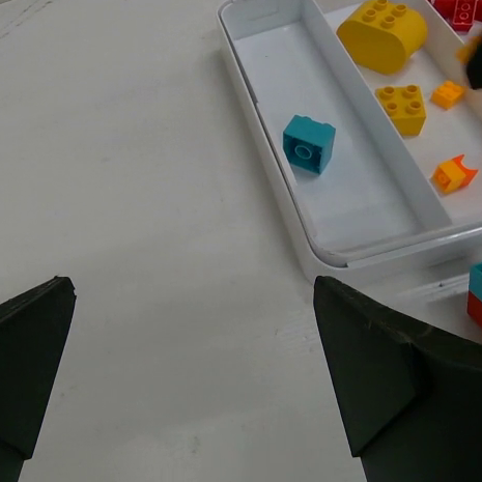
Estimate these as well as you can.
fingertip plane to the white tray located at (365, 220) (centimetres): 10.5
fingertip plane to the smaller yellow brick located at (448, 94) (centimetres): 19.5
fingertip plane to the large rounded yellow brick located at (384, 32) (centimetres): 23.8
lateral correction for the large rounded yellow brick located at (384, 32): right
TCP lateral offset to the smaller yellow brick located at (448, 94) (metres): 0.190 right
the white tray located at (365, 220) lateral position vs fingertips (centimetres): 11.6 right
